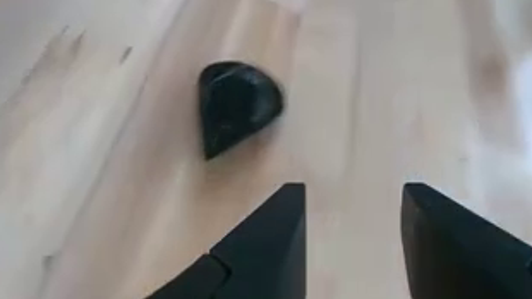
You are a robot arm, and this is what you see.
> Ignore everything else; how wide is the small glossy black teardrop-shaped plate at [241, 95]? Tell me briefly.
The small glossy black teardrop-shaped plate at [241, 95] is approximately 45 mm in width.
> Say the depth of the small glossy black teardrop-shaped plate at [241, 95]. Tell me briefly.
The small glossy black teardrop-shaped plate at [241, 95] appears at a camera distance of 300 mm.
